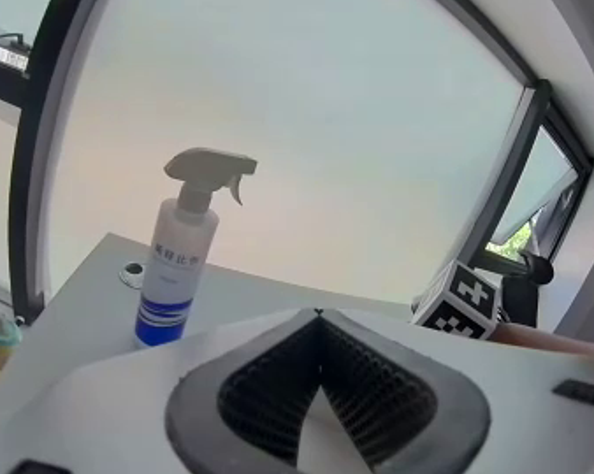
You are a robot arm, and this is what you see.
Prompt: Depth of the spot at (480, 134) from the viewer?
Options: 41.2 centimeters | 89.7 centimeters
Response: 89.7 centimeters

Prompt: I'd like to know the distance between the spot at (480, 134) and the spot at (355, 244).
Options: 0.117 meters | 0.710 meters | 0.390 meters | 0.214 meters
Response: 0.710 meters

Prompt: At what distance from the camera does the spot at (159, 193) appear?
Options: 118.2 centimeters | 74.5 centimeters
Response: 74.5 centimeters

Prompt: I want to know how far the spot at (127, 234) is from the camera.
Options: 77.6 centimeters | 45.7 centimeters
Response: 77.6 centimeters

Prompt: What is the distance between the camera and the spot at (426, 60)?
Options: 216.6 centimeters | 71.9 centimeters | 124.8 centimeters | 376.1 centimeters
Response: 71.9 centimeters

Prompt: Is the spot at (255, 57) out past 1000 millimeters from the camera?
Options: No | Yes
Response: No

